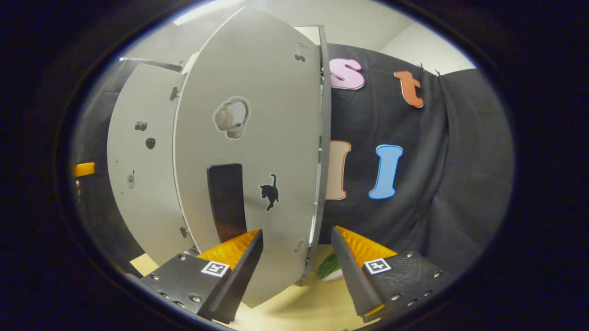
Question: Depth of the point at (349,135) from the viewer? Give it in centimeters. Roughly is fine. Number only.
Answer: 65

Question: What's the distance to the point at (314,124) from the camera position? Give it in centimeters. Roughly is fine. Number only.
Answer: 28

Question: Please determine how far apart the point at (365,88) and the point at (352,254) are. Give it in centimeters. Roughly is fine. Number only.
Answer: 78

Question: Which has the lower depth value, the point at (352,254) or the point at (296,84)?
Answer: point at (352,254)

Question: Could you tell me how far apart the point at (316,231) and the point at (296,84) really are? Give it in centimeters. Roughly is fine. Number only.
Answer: 38

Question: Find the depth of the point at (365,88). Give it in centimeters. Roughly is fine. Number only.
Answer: 57

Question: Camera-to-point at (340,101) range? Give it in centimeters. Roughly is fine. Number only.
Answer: 61

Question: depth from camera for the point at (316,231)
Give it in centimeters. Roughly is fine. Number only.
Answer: 35

